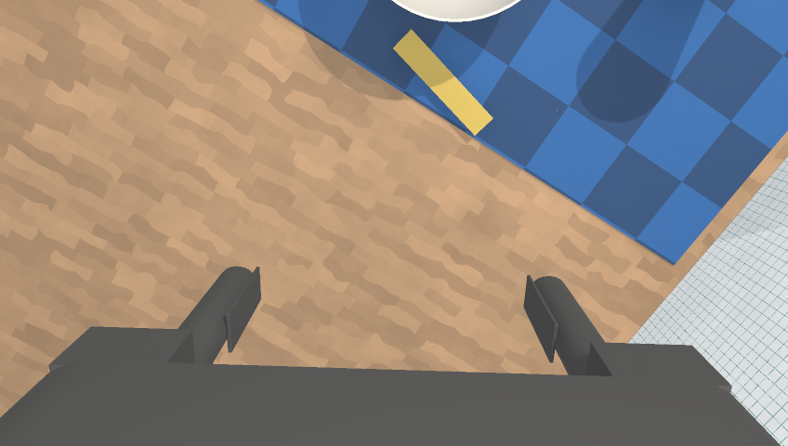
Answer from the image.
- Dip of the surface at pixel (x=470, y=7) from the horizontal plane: 65°
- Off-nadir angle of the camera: 18°
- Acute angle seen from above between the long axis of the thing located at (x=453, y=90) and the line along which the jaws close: 44°
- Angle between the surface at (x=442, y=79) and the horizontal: 0°
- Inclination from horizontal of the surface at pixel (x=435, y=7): 64°
